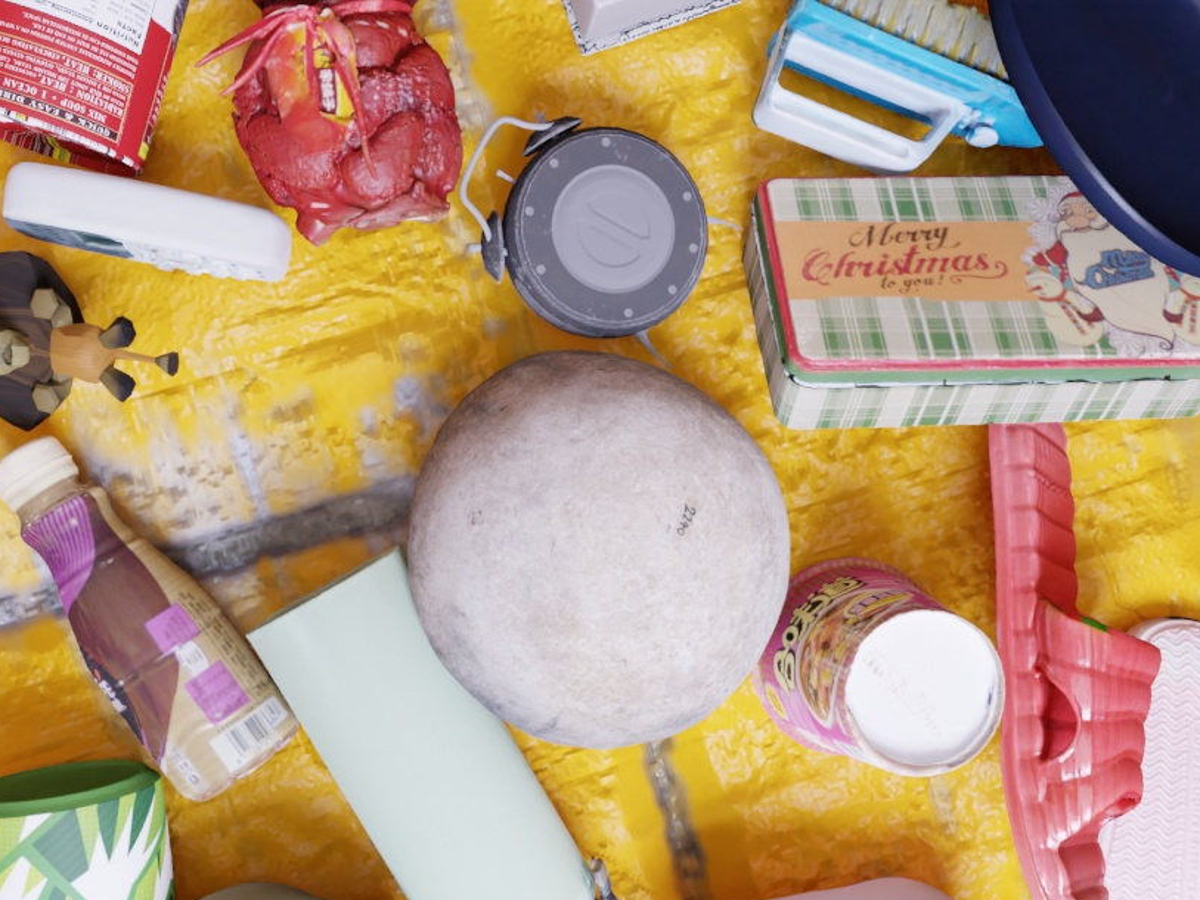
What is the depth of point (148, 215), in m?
0.560
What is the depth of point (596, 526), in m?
0.532
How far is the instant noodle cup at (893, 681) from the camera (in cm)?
60.4
